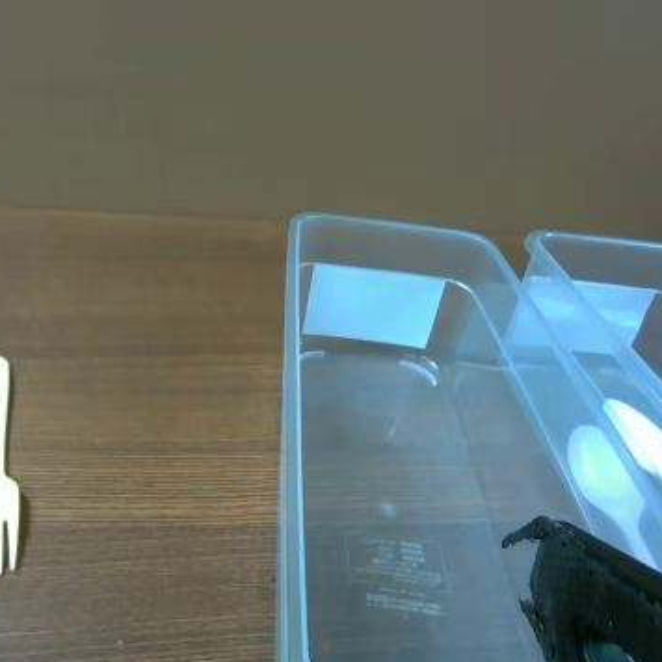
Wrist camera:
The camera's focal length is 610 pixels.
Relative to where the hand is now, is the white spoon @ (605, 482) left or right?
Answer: right
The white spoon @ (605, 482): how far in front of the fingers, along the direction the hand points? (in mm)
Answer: 159
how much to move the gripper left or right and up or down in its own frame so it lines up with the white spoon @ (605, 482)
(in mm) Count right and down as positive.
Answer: (174, 119)
